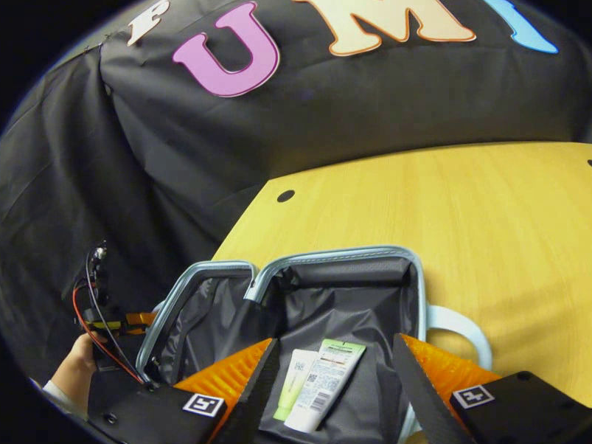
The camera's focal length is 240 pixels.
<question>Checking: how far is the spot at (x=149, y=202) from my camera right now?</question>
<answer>770 millimetres.</answer>
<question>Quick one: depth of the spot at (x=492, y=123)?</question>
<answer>407 millimetres.</answer>
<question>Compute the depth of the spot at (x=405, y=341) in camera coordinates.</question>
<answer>111 millimetres.</answer>
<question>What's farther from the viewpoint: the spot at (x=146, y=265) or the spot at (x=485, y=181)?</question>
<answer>The spot at (x=146, y=265).</answer>
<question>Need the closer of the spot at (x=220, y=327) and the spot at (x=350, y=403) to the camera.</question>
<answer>The spot at (x=350, y=403).</answer>
